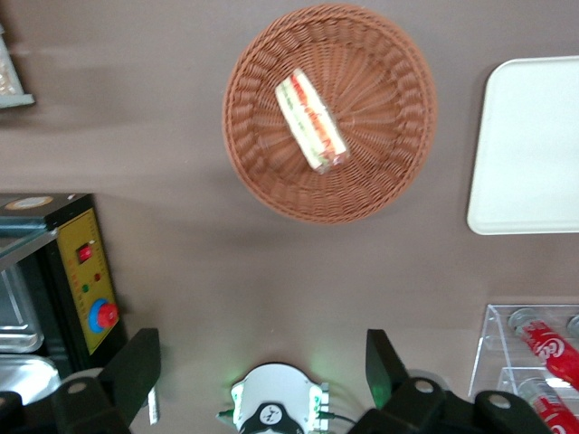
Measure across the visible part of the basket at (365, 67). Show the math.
True span ≈ 28.8 cm
Edges: (223, 113), (436, 113)
Span in the image = 436 - 223 = 213 px
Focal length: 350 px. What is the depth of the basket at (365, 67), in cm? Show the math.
Distance = focal length * true span / span in the image = 350 * 28.8 / 213 = 47.3 cm
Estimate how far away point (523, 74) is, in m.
0.497
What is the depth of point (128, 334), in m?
0.702
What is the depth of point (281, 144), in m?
0.537
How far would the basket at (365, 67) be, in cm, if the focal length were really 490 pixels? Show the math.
Distance = focal length * true span / span in the image = 490 * 28.8 / 213 = 66.3 cm
